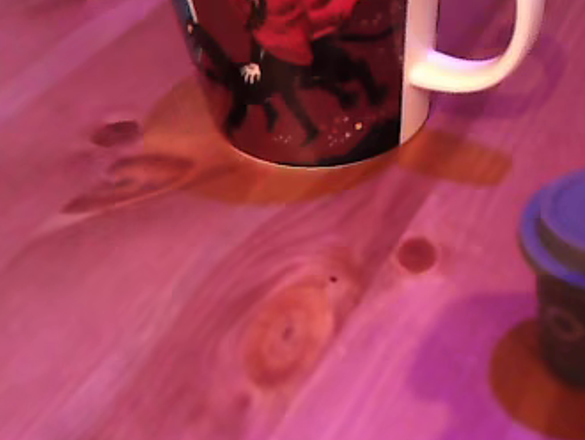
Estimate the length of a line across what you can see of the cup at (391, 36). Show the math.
Actual size ≈ 9.3 cm
Edges: (187, 36), (536, 36)
Size in pixels = 536 − 187 = 349 px
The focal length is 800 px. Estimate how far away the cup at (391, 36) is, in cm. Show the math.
Distance from the camera = focal length × actual size / size in pixels = 800 × 9.3 / 349 = 21.3 cm
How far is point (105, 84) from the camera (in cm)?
28.4
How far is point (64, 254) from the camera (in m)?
0.221
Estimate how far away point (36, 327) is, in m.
0.202
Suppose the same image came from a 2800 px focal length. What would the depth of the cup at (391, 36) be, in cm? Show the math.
Distance from the camera = focal length × actual size / size in pixels = 2800 × 9.3 / 349 = 74.6 cm
